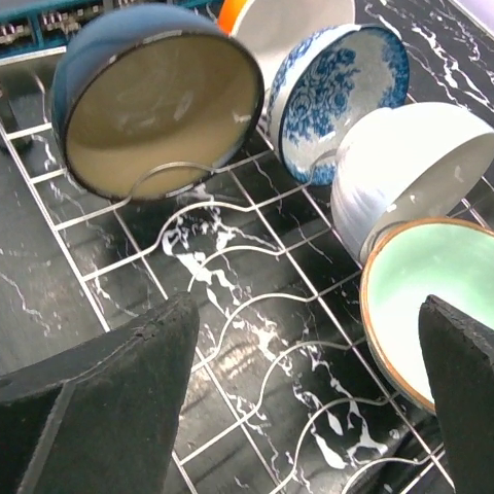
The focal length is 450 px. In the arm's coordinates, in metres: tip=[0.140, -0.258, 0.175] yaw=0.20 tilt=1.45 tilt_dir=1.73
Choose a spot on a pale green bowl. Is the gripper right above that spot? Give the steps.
Pale green bowl: pixel (442, 257)
Where the gripper would land: (234, 411)
Gap right in the image ≈ 0.104 m
Gap up in the image ≈ 0.075 m
Image right, in the arm's axes = (cos(yaw), sin(yaw)) = (cos(0.20), sin(0.20)) = (0.980, 0.199)
Image up, in the arm's axes = (-sin(yaw), cos(yaw)) = (-0.199, 0.980)
Move = gap right × image right + gap up × image up = 0.104 × (0.980, 0.199) + 0.075 × (-0.199, 0.980) = (0.087, 0.094) m
New position = tip + move = (0.140, -0.258) + (0.087, 0.094) = (0.227, -0.164) m
Length of the move = √(0.087² + 0.094²) = 0.128 m
Lined up (within 0.02 m)? 0.128 ≥ 0.02, so no
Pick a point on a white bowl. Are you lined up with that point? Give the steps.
White bowl: pixel (417, 149)
Where the gripper would land: (234, 411)
Gap right in the image ≈ 0.067 m
Gap up in the image ≈ 0.110 m
Image right, in the arm's axes = (cos(yaw), sin(yaw)) = (cos(0.20), sin(0.20)) = (0.980, 0.199)
Image up, in the arm's axes = (-sin(yaw), cos(yaw)) = (-0.199, 0.980)
Move = gap right × image right + gap up × image up = 0.067 × (0.980, 0.199) + 0.110 × (-0.199, 0.980) = (0.044, 0.121) m
New position = tip + move = (0.140, -0.258) + (0.044, 0.121) = (0.184, -0.137) m
Length of the move = √(0.044² + 0.121²) = 0.129 m
Lined up (within 0.02 m)? 0.129 ≥ 0.02, so no
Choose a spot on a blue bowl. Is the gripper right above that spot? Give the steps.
Blue bowl: pixel (160, 84)
Where the gripper would land: (234, 411)
Gap right in the image ≈ -0.079 m
Gap up in the image ≈ 0.184 m
Image right, in the arm's axes = (cos(yaw), sin(yaw)) = (cos(0.20), sin(0.20)) = (0.980, 0.199)
Image up, in the arm's axes = (-sin(yaw), cos(yaw)) = (-0.199, 0.980)
Move = gap right × image right + gap up × image up = -0.079 × (0.980, 0.199) + 0.184 × (-0.199, 0.980) = (-0.114, 0.165) m
New position = tip + move = (0.140, -0.258) + (-0.114, 0.165) = (0.026, -0.093) m
Length of the move = √((-0.114)² + 0.165²) = 0.201 m
Lined up (within 0.02 m)? 0.201 ≥ 0.02, so no
